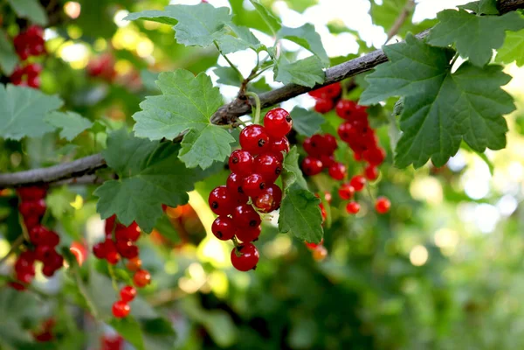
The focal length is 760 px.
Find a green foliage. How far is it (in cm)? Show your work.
Location: (441, 102)
Edges: (375, 71), (504, 134)
Span in the image = sqrt((504 - 375)**2 + (134 - 71)**2) = 144 px
Actual span ~ 4.9 cm
Depth = focal length * actual span / span in the image = 760 * 4.9 / 144 = 25.9 cm
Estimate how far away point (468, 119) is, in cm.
26.0
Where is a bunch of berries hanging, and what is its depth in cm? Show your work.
Location: (251, 187)
Edges: (231, 262), (273, 108)
Span in the image = sqrt((273 - 231)**2 + (262 - 108)**2) = 160 px
Actual span ~ 5.5 cm
Depth = focal length * actual span / span in the image = 760 * 5.5 / 160 = 26.1 cm
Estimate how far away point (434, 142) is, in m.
0.26
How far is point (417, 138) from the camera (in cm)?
26.1
